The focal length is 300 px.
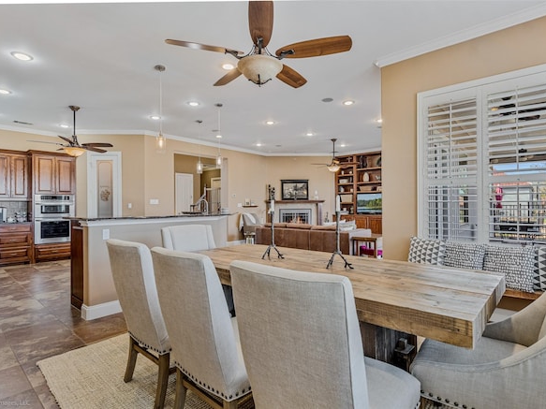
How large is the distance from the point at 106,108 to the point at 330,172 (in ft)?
22.7

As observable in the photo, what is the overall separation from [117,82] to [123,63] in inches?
26.5

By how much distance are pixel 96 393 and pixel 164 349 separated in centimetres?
75

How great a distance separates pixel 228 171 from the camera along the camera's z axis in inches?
336

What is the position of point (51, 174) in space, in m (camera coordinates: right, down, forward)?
(-4.70, -0.64, 6.31)

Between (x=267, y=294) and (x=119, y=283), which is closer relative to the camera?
(x=267, y=294)

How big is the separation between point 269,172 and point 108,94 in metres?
5.95

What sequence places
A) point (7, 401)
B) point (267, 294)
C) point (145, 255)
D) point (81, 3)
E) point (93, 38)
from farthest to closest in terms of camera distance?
point (93, 38) > point (81, 3) > point (7, 401) > point (145, 255) > point (267, 294)

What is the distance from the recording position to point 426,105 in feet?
10.1

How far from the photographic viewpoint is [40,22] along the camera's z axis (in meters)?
2.61

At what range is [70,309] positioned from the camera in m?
3.54

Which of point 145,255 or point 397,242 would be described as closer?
point 145,255

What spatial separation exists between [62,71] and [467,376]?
466 cm

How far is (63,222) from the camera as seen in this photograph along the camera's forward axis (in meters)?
6.44

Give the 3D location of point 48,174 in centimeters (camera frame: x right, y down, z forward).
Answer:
(-474, -63, 627)

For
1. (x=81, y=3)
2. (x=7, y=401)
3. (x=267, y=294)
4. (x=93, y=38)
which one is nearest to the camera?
(x=267, y=294)

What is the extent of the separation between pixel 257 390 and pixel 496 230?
2.65 m

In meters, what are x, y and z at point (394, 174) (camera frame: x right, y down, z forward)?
(1.32, -0.33, 3.32)

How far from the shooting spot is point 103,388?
79.3 inches

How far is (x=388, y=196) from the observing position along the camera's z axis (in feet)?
11.1

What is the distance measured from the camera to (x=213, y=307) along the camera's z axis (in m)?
1.25

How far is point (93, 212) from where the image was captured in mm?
6364

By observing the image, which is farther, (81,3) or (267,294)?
(81,3)
